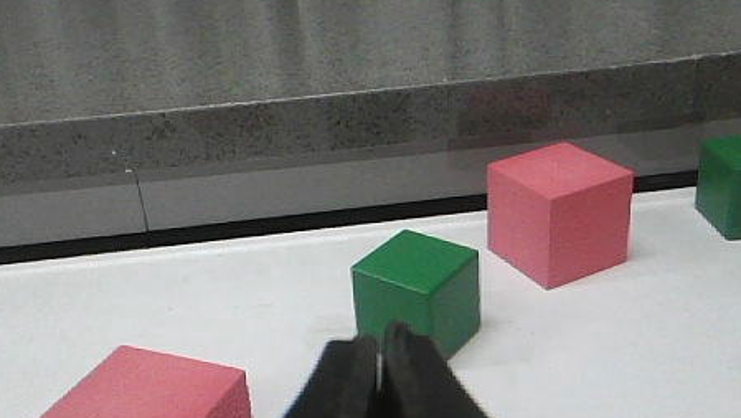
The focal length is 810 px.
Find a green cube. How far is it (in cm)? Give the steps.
Pixel: (418, 280)
Edges: (352, 273), (477, 306)
Apparent span = sqrt((477 - 352)^2 + (306 - 273)^2) = 129 px
Real span ≈ 6.8 cm
Distance from the camera = focal length * real span / apparent span = 810 * 6.8 / 129 = 42.7 cm
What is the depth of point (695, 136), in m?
0.56
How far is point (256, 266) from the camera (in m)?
0.51
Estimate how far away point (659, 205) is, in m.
0.55
